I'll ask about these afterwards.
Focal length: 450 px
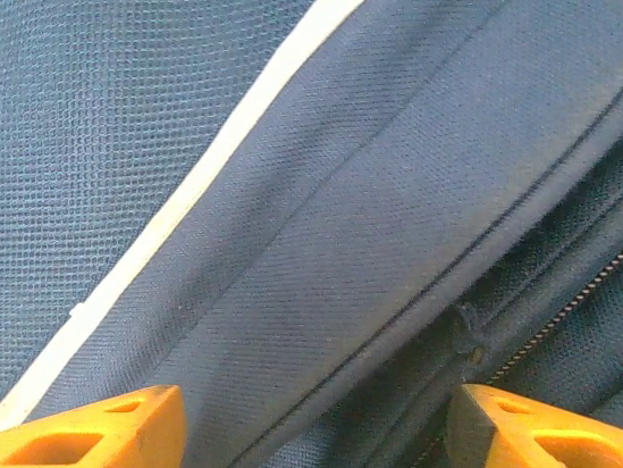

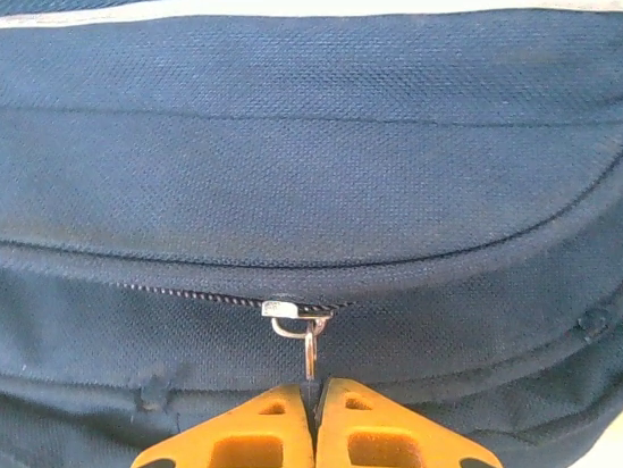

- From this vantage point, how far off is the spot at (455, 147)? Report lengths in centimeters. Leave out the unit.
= 8.8
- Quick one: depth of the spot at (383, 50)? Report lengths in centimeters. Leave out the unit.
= 8.2
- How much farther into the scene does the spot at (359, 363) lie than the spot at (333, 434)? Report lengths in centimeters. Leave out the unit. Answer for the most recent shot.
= 3.5
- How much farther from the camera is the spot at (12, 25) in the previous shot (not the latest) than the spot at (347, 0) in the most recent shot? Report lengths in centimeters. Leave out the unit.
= 2.2
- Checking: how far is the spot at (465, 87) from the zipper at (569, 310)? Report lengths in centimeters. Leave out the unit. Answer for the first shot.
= 5.1
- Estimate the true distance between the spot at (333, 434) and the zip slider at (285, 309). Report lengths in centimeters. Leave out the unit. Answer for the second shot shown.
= 2.8
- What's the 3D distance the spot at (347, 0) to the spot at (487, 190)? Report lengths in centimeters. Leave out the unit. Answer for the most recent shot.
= 4.4
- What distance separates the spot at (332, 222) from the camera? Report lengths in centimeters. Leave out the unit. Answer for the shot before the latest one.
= 9.0
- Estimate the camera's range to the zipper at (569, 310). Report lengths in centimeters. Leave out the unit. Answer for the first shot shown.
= 9.3
